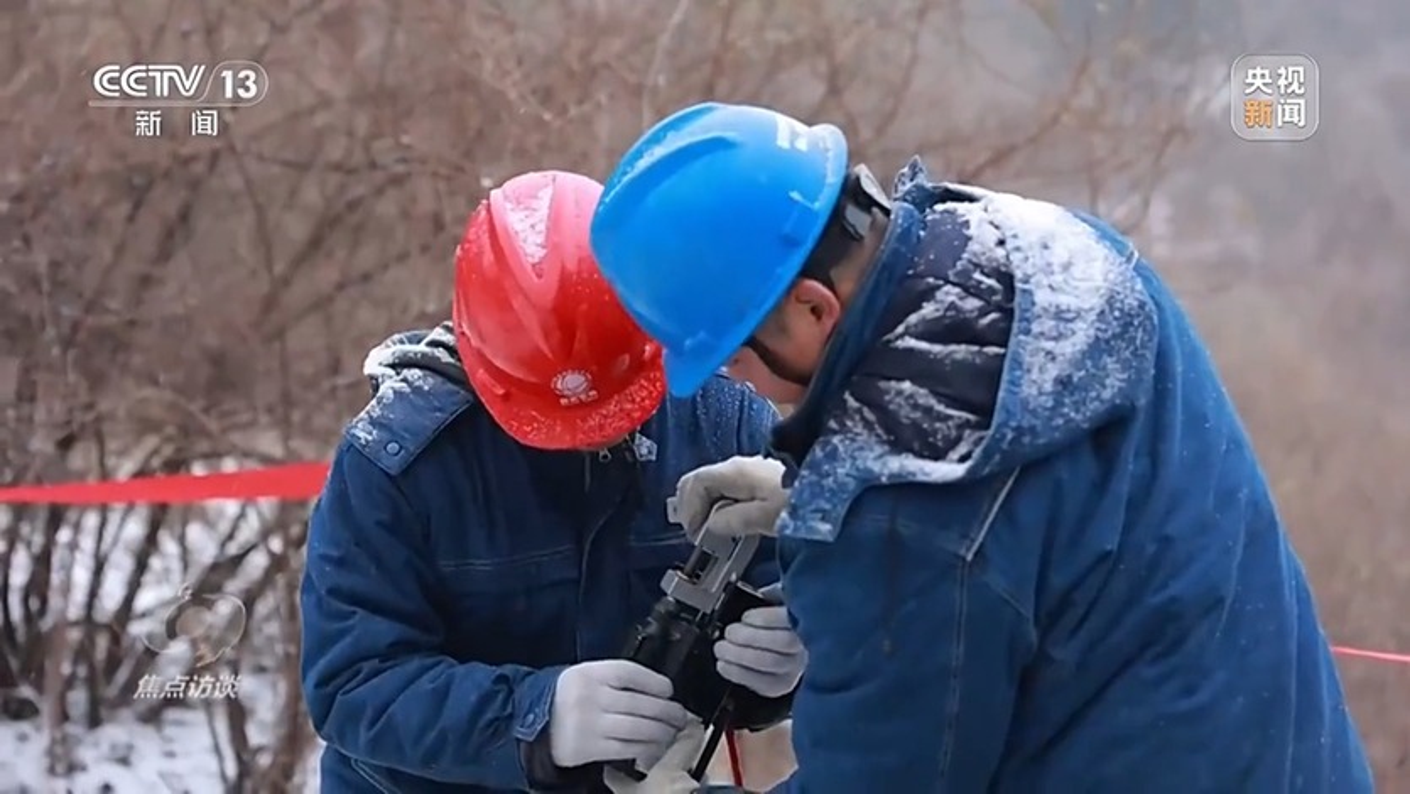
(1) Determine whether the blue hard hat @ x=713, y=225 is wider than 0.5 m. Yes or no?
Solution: no
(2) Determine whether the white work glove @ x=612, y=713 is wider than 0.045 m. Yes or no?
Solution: yes
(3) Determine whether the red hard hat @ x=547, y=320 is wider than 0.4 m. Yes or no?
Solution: no
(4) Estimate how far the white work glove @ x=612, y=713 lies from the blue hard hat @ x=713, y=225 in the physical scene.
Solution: Best guess: 0.57 m.
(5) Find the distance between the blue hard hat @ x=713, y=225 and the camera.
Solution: It's roughly 1.98 m from the lens.
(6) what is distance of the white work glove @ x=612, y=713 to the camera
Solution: 2.27 m from the camera.
